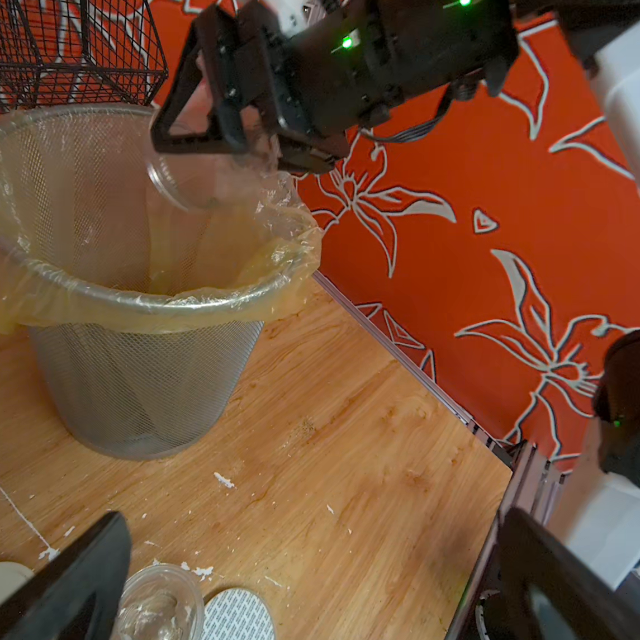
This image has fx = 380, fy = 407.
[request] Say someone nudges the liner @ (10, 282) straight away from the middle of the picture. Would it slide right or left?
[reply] left
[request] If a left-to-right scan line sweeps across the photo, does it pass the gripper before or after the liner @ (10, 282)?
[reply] after
